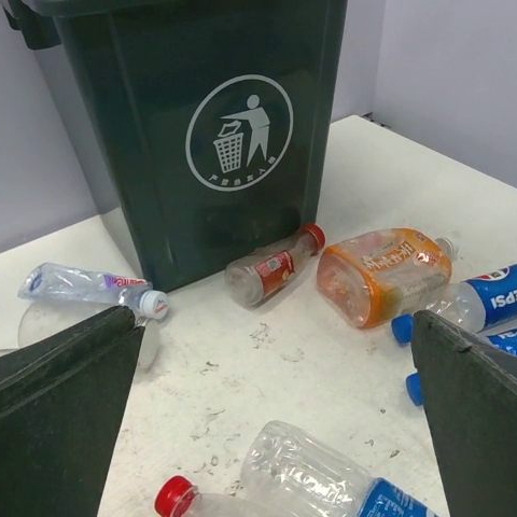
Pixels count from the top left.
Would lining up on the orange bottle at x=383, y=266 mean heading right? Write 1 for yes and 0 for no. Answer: 1
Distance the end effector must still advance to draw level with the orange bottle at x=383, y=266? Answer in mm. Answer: 268 millimetres.
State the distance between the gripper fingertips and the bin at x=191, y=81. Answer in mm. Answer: 337 millimetres.
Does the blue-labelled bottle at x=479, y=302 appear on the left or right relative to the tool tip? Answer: Right.
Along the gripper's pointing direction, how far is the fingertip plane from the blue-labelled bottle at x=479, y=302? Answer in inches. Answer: 8.2 inches.
